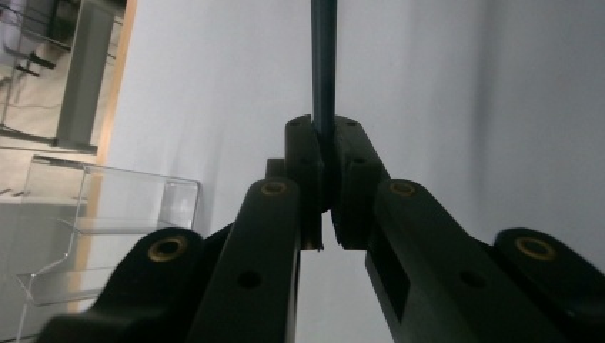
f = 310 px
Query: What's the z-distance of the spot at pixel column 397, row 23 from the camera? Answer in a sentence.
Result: The estimated depth of the spot at pixel column 397, row 23 from the camera is 17.0 centimeters.
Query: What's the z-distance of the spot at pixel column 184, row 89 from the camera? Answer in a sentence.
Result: The estimated depth of the spot at pixel column 184, row 89 from the camera is 30.0 centimeters.
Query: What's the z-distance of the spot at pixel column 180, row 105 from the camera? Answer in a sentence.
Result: The estimated depth of the spot at pixel column 180, row 105 from the camera is 30.0 centimeters.
